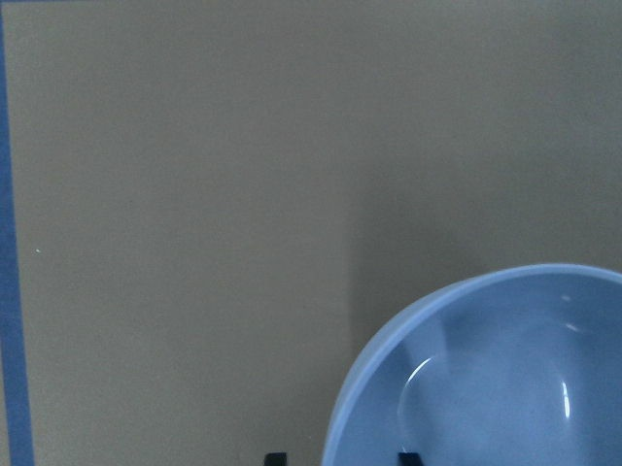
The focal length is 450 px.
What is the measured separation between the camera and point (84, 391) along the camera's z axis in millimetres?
195

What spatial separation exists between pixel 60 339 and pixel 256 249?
0.092 meters

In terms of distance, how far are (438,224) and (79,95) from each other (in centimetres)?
16.6

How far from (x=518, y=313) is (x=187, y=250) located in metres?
0.142

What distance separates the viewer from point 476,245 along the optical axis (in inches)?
8.04

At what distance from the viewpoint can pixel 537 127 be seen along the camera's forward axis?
0.205 metres

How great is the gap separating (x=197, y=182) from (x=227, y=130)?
0.026m

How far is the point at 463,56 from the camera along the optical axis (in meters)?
0.202

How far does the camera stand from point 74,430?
0.195 metres

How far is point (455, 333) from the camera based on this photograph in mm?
186

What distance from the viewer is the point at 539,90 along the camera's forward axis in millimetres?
205

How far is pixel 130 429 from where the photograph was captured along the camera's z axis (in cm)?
19.7

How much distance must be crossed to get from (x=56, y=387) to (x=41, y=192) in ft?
0.277

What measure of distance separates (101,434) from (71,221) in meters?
0.094

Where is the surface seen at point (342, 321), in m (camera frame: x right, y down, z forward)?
(0.014, 0.039, 0.203)

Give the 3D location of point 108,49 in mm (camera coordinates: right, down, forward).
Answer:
(-87, -80, 193)

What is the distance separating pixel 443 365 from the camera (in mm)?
187

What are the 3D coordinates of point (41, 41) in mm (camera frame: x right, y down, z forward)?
(-115, -83, 191)
